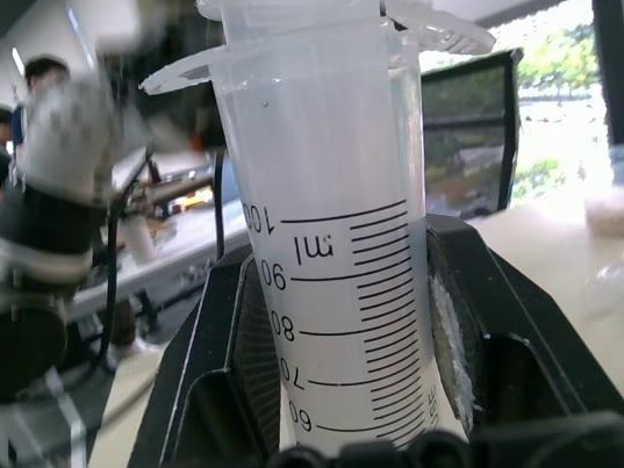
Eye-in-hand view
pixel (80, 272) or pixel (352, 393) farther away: pixel (80, 272)
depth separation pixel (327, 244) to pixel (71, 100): 15.9 centimeters
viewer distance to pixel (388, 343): 8.0 centimeters
